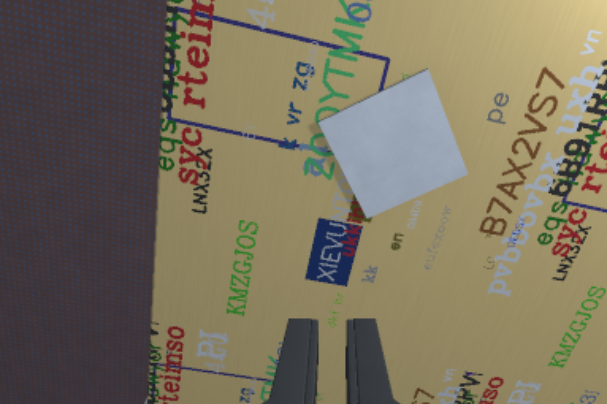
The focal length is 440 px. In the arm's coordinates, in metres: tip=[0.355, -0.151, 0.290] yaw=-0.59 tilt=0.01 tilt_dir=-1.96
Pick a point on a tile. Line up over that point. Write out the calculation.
Tile: at (395, 144)
Going straight down, the gripper lands at: (333, 156)
Error right in the image ≈ 0.048 m
Error up in the image ≈ 0.011 m
Image right, in the arm's axes = (cos(yaw), sin(yaw)) = (cos(-0.59), sin(-0.59)) = (0.831, -0.556)
Image up, in the arm's axes = (-sin(yaw), cos(yaw)) = (0.556, 0.831)
Move = error right * image right + error up * image up = 0.048 * (0.831, -0.556) + 0.011 * (0.556, 0.831) = (0.046, -0.018) m
Target = tip + move = (0.355, -0.151) + (0.046, -0.018) = (0.401, -0.169) m
Length of the move = sqrt(0.046^2 + (-0.018)^2) = 0.049 m
Lined up already (within 0.02 m)? 0.049 >= 0.02, so no
